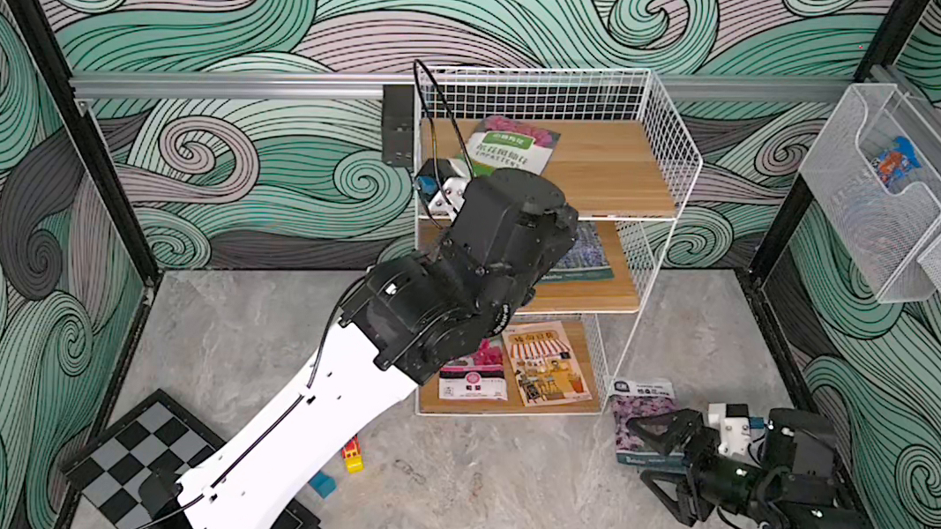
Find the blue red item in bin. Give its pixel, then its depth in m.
(897, 162), 0.844 m
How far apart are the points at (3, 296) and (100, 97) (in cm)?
35.7
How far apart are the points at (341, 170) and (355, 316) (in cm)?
72.4
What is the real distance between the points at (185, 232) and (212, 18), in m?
0.425
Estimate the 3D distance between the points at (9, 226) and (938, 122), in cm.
123.7
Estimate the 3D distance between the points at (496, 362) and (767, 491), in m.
0.499
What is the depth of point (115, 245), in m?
1.166
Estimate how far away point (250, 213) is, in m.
1.171
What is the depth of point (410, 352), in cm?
43.5
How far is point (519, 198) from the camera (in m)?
0.440
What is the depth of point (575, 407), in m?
1.025
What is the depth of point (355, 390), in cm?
43.9
